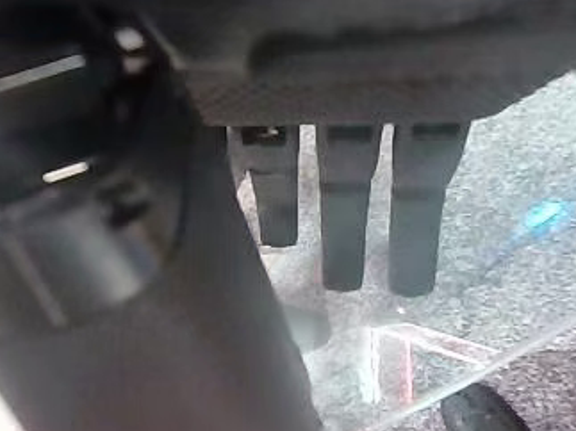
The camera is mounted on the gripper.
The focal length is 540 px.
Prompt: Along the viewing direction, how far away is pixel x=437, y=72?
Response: 0.064m.

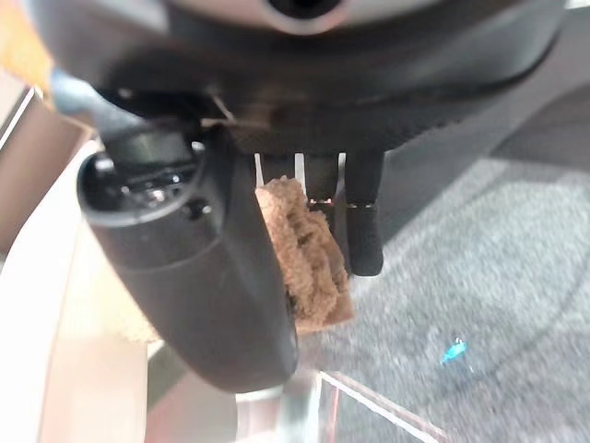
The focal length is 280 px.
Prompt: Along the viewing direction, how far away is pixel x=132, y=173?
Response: 0.061m.

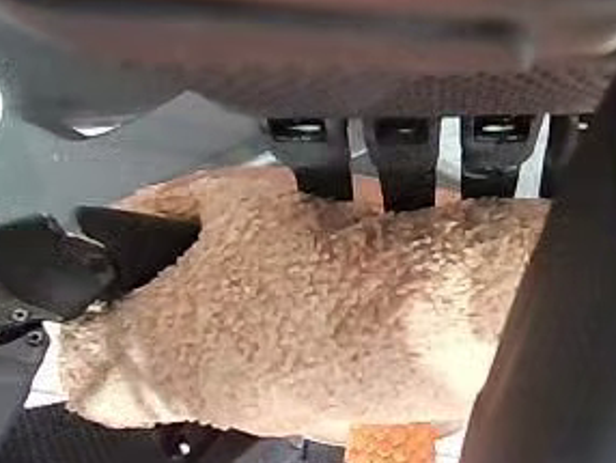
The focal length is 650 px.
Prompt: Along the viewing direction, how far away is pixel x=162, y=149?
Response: 0.401m.

